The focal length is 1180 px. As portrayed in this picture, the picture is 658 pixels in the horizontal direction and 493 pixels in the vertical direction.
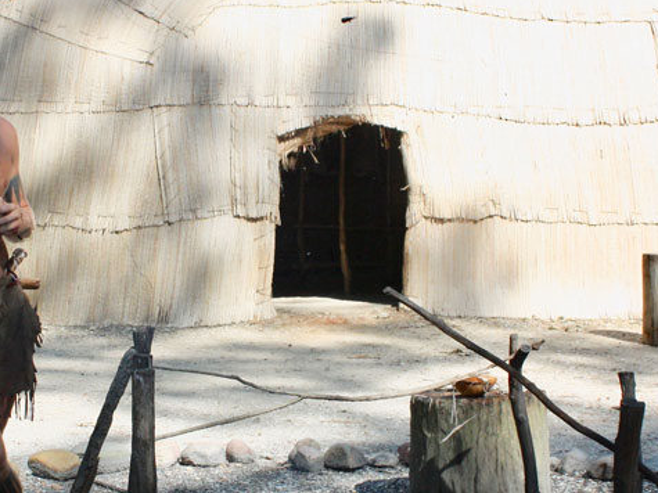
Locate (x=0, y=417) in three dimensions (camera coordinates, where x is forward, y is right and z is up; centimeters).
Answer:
(358, -101, -52)

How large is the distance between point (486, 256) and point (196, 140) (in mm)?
2584

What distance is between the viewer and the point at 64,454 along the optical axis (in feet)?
17.6

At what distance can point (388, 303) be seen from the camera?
10.9 m

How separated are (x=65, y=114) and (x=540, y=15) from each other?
4.16 m

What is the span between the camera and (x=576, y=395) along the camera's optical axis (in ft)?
23.7

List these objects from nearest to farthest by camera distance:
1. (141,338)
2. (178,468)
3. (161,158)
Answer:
(141,338)
(178,468)
(161,158)

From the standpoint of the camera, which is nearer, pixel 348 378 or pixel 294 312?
pixel 348 378

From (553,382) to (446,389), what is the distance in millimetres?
2531

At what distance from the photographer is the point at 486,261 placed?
32.3 feet

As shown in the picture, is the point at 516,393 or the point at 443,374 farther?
the point at 443,374

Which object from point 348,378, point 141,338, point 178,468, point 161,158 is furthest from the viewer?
point 161,158

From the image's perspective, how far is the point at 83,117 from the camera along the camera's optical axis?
959cm

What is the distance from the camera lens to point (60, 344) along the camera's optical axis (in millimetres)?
8791

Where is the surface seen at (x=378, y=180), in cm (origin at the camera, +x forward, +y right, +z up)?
(1267, 53, 70)

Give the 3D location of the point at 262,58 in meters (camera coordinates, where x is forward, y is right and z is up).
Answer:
(9.64, -0.54, 1.53)

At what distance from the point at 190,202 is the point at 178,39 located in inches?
54.8

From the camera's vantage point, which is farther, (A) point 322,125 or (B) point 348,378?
(A) point 322,125

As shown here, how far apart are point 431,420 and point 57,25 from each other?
6300 mm

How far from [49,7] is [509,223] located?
14.1 ft

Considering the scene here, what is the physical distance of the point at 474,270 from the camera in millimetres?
9822

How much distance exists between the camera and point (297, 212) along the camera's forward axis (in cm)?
1276

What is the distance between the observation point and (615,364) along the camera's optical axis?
8265mm
